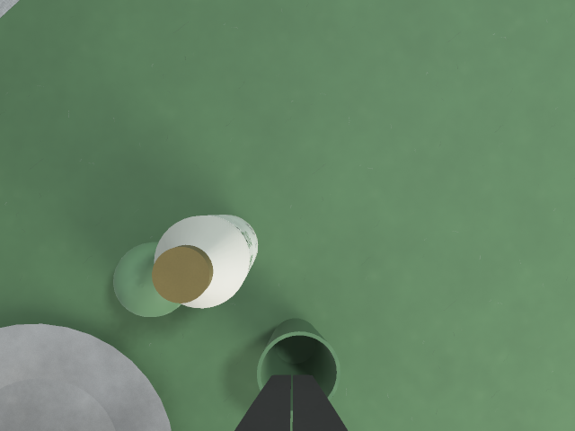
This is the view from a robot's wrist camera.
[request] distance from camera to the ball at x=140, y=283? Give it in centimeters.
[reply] Roughly 34.9 cm.
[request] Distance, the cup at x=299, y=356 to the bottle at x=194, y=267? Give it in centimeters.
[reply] It comes to 23.0 cm.
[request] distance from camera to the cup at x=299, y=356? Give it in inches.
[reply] Close to 16.3 in.
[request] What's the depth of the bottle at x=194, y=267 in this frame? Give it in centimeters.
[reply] Looks like 22.5 cm.
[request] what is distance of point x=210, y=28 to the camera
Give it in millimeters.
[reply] It's roughly 415 mm from the lens.
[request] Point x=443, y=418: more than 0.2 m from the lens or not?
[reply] Yes
